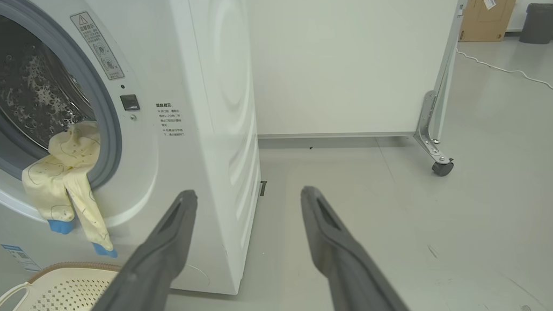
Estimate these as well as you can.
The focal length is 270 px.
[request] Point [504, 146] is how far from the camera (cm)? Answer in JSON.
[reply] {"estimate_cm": 106.4}
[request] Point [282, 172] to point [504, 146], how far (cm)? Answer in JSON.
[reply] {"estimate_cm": 85.6}
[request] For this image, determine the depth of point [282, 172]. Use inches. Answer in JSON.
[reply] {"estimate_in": 39.1}
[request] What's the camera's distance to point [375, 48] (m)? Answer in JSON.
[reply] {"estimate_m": 0.877}
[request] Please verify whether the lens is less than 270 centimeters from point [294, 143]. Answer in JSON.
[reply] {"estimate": true}
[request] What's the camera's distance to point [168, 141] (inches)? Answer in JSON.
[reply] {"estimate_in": 14.0}
